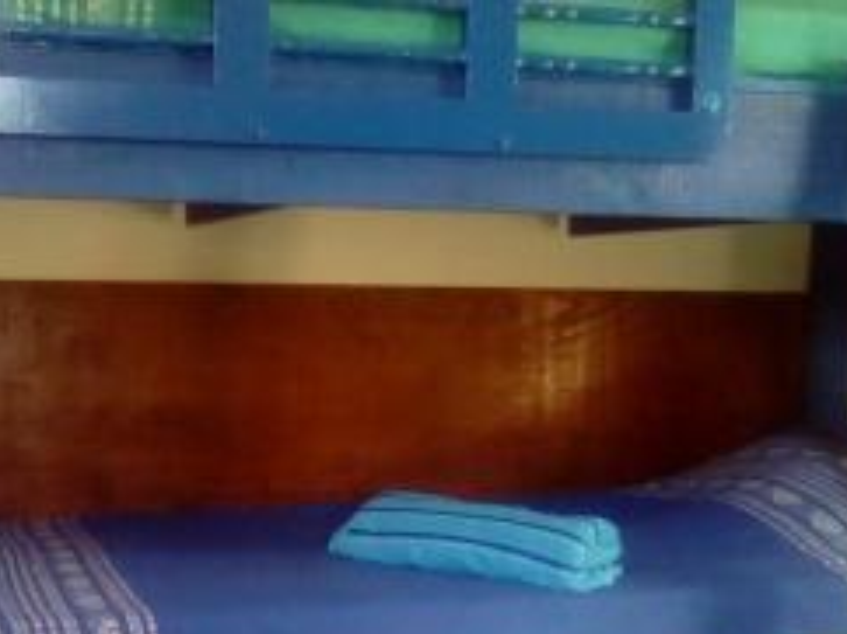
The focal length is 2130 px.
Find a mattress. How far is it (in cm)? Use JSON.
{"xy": [400, 618], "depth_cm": 295.7}
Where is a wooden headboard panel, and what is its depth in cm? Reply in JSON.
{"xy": [292, 394], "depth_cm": 404.6}
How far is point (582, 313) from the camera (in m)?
4.262
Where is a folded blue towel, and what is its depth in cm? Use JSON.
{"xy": [484, 541], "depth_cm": 312.8}
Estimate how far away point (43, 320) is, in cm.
384.6
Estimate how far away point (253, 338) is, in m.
3.998
